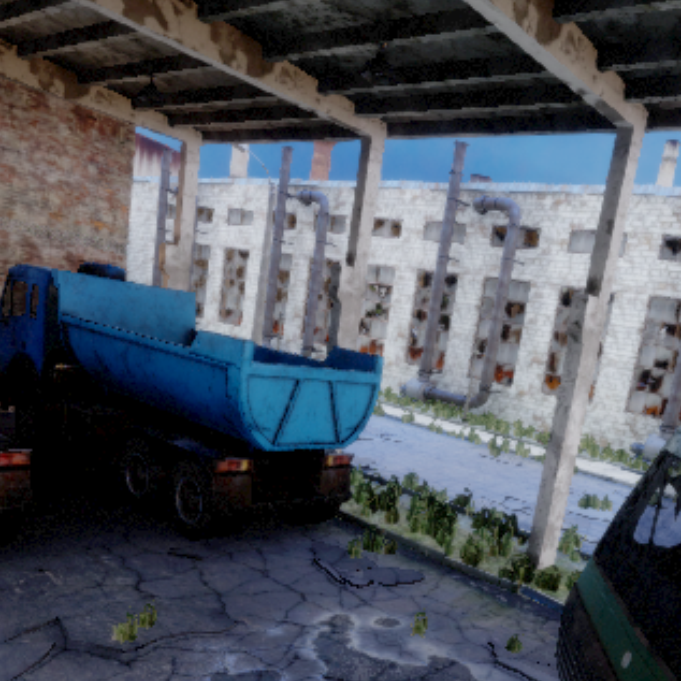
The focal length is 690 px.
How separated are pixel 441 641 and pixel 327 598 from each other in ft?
5.96

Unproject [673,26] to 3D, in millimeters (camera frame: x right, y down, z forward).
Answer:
(4368, -3994, 9216)

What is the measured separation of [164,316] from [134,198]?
48.0 metres

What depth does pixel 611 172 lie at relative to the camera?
1154cm

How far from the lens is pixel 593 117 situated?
40.7 feet

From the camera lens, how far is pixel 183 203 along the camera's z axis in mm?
21020

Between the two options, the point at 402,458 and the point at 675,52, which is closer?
the point at 675,52

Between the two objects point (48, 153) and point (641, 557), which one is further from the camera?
point (48, 153)

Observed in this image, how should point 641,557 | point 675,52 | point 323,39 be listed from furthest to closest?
point 323,39 > point 675,52 > point 641,557

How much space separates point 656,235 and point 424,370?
43.1ft

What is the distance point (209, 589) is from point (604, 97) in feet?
29.8

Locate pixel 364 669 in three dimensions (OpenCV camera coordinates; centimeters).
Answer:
(25, 373, 735)

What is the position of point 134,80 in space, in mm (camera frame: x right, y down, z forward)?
(-4183, -5333, 17384)

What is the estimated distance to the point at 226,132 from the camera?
20463 mm

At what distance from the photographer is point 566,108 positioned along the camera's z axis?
12611mm

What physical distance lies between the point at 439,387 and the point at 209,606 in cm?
2906

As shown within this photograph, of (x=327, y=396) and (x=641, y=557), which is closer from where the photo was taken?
(x=641, y=557)

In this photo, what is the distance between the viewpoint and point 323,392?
445 inches

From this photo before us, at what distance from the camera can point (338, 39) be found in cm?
1238

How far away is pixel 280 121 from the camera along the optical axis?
17.2m

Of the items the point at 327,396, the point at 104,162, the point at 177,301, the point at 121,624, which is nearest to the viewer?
the point at 121,624

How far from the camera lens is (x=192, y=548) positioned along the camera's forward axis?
34.8 feet

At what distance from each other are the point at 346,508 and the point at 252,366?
5.01 metres
